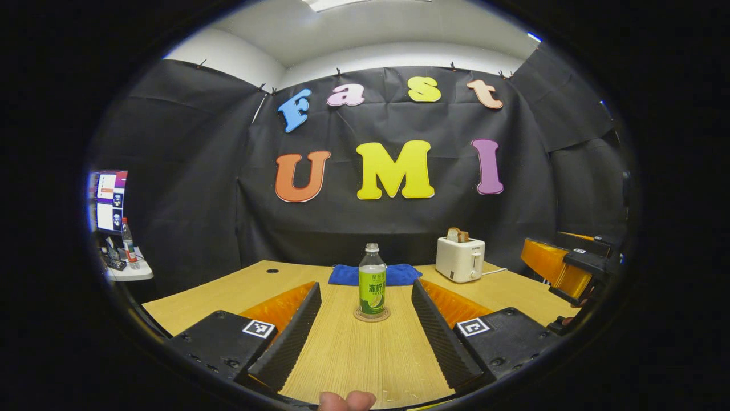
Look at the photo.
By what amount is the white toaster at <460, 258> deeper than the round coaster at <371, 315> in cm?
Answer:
About 14.7 cm
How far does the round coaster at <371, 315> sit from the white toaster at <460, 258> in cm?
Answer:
About 33.4 cm
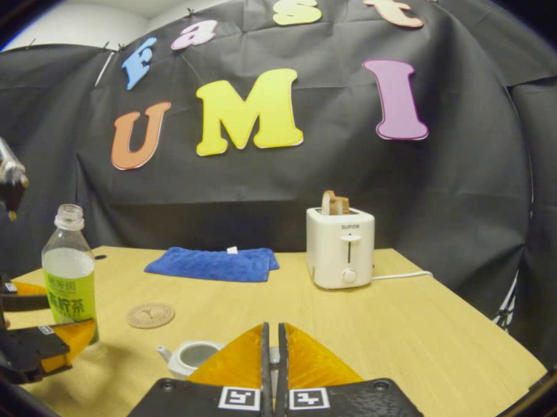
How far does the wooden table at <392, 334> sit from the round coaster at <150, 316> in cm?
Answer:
About 37.8 cm
